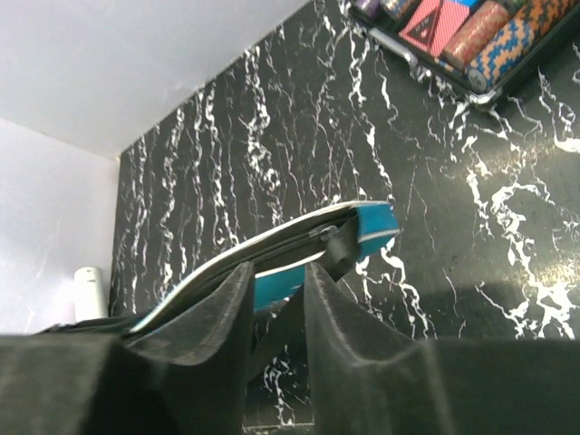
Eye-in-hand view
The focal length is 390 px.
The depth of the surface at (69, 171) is 101 centimeters.
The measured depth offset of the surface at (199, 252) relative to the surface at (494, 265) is 33 centimeters.
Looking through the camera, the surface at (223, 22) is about 77 centimeters away.
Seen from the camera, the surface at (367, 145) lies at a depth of 56 centimeters.
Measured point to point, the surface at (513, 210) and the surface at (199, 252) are 53 centimeters apart.
